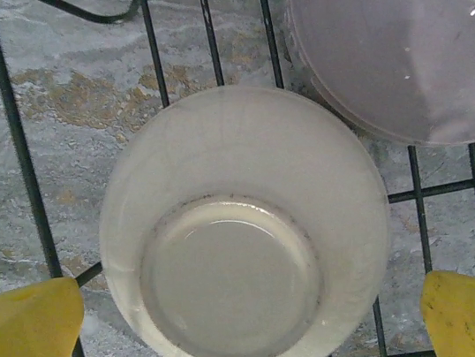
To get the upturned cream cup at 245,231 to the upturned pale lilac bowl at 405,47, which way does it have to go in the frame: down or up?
Up
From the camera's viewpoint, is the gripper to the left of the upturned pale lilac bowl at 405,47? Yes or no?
Yes
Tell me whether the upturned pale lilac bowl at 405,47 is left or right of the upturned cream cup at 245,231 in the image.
Right
